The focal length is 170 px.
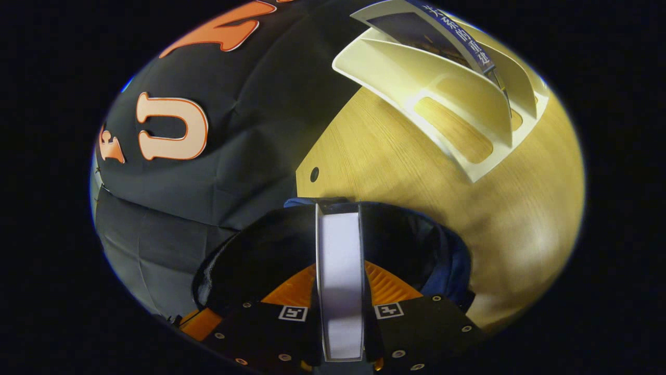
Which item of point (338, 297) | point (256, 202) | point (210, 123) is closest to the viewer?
point (338, 297)

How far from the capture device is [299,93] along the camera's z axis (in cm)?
37.8

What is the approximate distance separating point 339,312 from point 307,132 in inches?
21.92

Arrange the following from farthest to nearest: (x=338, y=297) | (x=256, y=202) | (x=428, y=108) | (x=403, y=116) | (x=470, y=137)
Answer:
(x=256, y=202)
(x=403, y=116)
(x=428, y=108)
(x=470, y=137)
(x=338, y=297)

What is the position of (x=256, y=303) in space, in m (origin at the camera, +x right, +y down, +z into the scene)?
(-0.043, 0.070, 0.065)

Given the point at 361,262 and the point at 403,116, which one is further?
the point at 403,116

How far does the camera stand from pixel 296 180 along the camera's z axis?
0.669 m

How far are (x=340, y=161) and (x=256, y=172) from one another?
0.343 meters

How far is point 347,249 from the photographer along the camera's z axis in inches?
4.78

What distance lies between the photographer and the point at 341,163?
0.427 metres

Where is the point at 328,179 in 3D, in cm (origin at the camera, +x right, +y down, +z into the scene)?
(-1.6, -4.0, 46.9)

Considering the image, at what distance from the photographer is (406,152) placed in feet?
0.882

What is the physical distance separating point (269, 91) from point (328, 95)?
0.568 feet

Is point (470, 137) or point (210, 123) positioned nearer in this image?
point (470, 137)

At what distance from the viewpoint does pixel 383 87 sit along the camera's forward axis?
9.06 inches

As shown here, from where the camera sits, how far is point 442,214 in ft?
0.639

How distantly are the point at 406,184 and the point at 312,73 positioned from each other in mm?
385

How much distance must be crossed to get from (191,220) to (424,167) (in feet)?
2.861

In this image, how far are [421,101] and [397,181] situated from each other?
18.2cm

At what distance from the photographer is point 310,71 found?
0.320m

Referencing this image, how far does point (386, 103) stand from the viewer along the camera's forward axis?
0.329 meters

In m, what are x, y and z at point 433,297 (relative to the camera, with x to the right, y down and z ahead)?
(0.056, 0.067, 0.063)

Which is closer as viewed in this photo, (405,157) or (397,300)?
(397,300)
